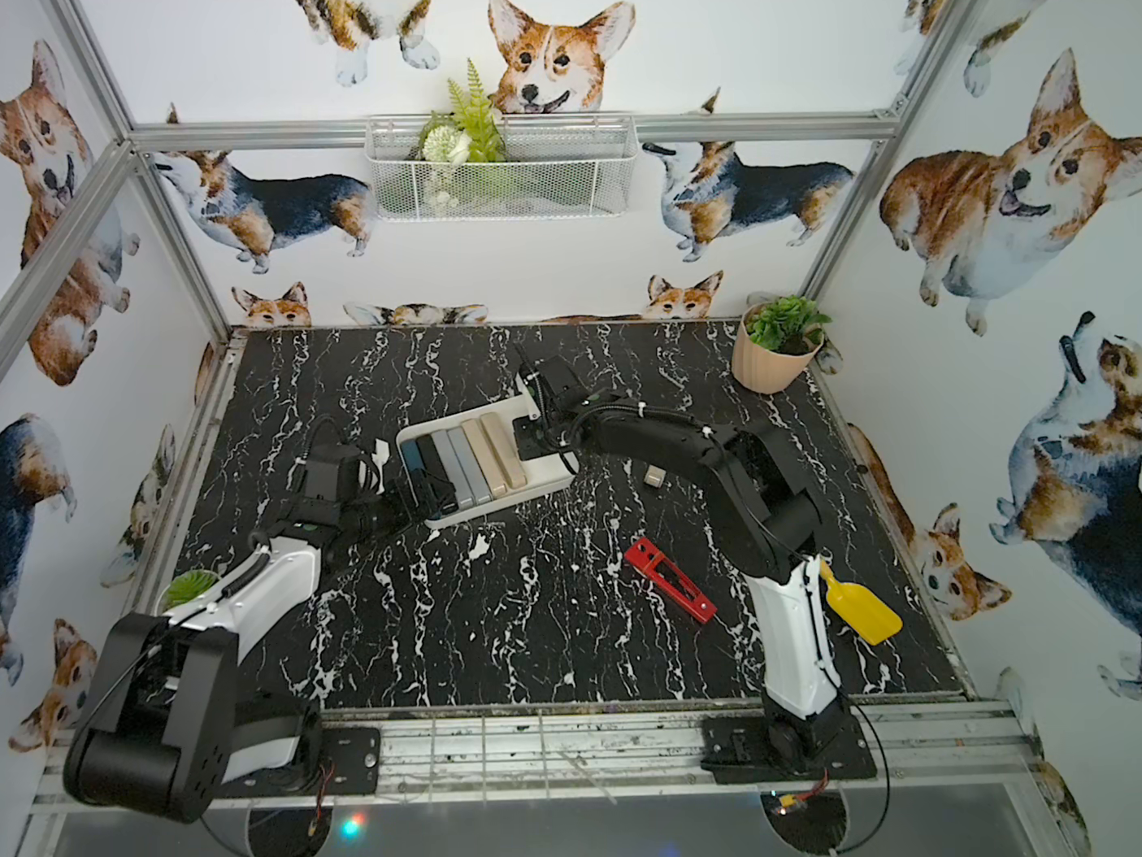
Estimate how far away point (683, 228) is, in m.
1.120
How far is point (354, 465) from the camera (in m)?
0.729
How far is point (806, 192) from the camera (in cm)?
106.6
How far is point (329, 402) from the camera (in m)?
1.125
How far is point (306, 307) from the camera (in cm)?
124.2
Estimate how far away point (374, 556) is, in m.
0.927
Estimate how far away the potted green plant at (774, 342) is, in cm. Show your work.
Actual size ≈ 18.5 cm
Endpoints: (746, 388), (803, 296)
Apparent size = √((803 - 746)² + (388 - 296)²) = 108 px
Focal length ≈ 610 px
Depth = focal length · actual size / apparent size = 610 · 18.5 / 108 = 104.5 cm
